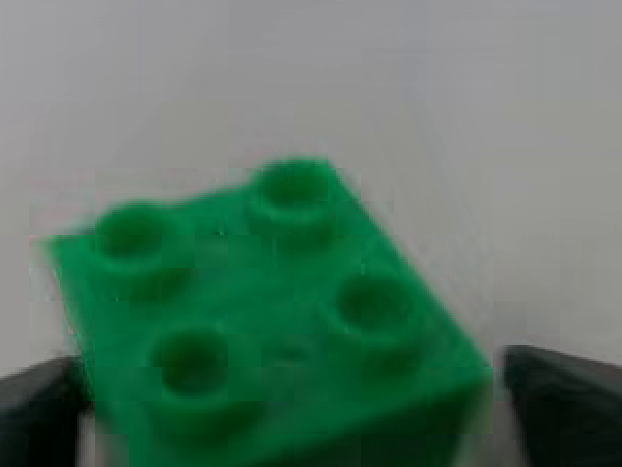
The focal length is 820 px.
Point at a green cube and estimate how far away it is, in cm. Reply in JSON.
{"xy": [291, 391], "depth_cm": 7.5}
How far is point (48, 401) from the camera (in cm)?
9.2
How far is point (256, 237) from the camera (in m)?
0.090
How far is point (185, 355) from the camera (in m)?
0.077
